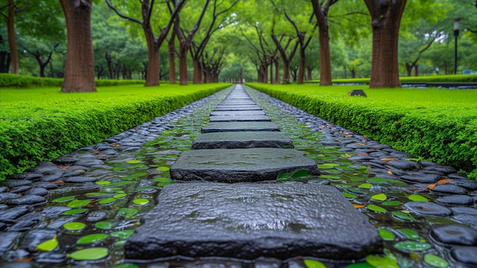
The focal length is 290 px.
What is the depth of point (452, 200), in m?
2.002
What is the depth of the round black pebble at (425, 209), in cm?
187.1
